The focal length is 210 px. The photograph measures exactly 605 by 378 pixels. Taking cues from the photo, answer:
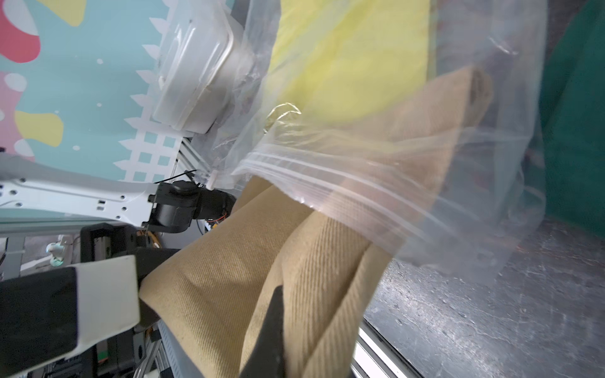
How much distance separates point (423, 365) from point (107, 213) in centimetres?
47.9

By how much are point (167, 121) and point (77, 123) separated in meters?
0.208

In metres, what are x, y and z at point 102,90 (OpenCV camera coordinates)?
(-0.468, -0.205, 0.504)

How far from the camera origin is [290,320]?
6.9 cm

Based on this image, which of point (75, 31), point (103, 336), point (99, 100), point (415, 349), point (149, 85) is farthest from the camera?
point (149, 85)

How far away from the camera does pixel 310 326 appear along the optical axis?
6.7 cm

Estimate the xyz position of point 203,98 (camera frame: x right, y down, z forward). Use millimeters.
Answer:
(-216, -181, 483)

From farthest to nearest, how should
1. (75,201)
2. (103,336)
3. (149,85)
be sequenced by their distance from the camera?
(149,85) → (75,201) → (103,336)

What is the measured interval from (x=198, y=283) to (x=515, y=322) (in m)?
0.281

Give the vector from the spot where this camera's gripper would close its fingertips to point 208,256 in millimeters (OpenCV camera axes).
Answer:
(-67, 0, 62)

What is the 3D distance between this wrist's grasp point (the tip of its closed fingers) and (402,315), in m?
0.224

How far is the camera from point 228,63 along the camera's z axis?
0.440 metres

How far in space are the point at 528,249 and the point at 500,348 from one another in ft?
0.301

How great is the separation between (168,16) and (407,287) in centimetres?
73.1

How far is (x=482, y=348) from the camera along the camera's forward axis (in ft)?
0.684

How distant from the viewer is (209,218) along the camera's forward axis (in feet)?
1.471

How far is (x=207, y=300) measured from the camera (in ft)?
0.444

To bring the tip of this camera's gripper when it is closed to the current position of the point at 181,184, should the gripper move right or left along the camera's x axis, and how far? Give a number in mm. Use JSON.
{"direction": "left", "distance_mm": 219}

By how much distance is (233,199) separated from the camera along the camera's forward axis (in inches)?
18.37

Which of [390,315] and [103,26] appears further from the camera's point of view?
[103,26]

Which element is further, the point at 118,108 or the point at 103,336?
the point at 118,108

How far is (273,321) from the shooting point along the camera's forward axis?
7.2 centimetres

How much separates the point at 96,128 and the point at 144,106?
117mm

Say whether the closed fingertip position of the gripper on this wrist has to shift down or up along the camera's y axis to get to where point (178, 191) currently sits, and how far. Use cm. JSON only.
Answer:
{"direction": "up", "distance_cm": 3.7}

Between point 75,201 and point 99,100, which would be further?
point 99,100

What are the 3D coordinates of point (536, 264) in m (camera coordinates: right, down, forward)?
(0.217, 0.069, 0.192)

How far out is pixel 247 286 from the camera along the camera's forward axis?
0.469 ft
